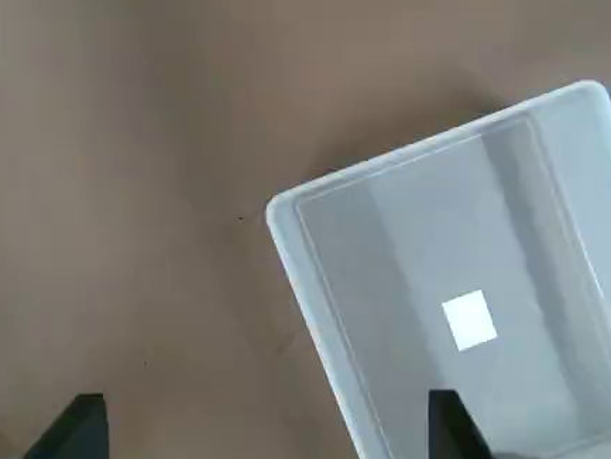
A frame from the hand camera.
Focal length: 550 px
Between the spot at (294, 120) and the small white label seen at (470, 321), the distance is 9.0 inches.
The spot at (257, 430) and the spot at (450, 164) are 11.3 inches apart.
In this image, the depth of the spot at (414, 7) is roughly 17.4 inches.
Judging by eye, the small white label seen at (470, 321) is 18.7 inches from the camera.
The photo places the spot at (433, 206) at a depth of 18.2 inches.
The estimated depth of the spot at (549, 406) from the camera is 19.1 inches.
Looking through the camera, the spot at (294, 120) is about 18.0 inches away.
